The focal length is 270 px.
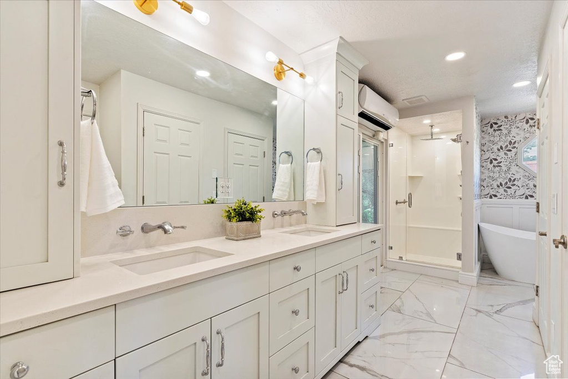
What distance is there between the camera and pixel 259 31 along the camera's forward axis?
2043 millimetres

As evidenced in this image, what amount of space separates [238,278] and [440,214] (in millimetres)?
4540

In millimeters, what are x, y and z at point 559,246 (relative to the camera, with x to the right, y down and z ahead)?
(1434, 297, 1402)

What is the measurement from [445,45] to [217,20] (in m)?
1.87

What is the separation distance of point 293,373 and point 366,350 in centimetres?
85

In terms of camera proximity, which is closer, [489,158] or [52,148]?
[52,148]

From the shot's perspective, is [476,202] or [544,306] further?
[476,202]

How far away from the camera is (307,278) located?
4.98ft

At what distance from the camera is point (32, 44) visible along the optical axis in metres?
0.83

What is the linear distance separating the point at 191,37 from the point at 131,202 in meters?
1.03

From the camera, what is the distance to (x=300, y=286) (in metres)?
1.47

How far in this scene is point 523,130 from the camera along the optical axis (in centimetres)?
422

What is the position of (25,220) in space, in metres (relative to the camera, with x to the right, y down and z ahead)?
(-0.78, 0.09, 0.81)

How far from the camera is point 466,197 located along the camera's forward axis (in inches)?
138

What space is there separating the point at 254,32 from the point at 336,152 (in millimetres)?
1124

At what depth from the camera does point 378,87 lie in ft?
10.4

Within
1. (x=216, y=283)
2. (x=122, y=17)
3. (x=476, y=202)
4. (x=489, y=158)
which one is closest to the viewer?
(x=216, y=283)

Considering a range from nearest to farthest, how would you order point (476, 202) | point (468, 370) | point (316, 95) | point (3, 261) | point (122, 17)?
1. point (3, 261)
2. point (122, 17)
3. point (468, 370)
4. point (316, 95)
5. point (476, 202)

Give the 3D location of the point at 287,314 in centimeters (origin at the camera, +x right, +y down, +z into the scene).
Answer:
(2, 65, 139)

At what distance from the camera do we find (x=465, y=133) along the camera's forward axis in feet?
11.4

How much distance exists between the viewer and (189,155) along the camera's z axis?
161cm

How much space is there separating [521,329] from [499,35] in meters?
2.45
